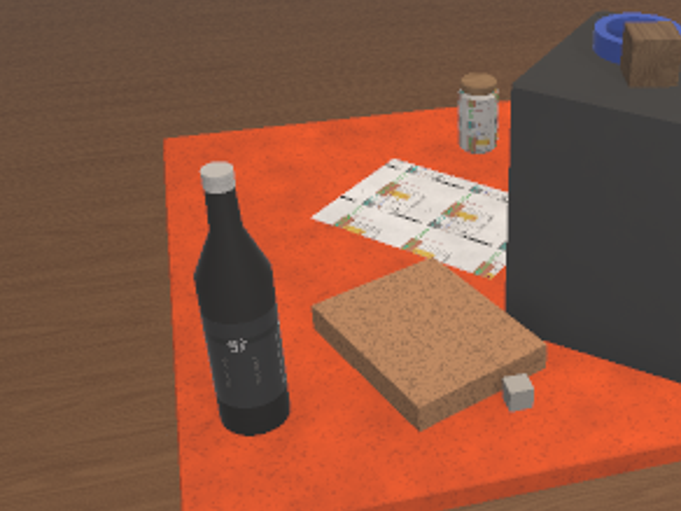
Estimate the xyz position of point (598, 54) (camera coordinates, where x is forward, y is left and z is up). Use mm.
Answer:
(1092, -287, 224)

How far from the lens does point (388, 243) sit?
1383mm

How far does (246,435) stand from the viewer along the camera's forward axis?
108.6 centimetres

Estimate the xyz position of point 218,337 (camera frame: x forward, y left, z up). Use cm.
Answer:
(101.9, 11.9, -8.1)

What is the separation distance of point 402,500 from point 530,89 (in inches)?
17.29

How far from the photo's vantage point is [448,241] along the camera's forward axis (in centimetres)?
137.8

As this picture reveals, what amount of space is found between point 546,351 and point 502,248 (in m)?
0.260

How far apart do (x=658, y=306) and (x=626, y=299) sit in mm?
38

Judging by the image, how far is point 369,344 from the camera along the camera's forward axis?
3.751 ft

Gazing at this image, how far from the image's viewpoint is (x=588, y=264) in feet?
3.569

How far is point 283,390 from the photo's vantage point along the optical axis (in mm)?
1081

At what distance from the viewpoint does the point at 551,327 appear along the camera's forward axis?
3.819 feet

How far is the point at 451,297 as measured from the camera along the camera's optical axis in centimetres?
120.7
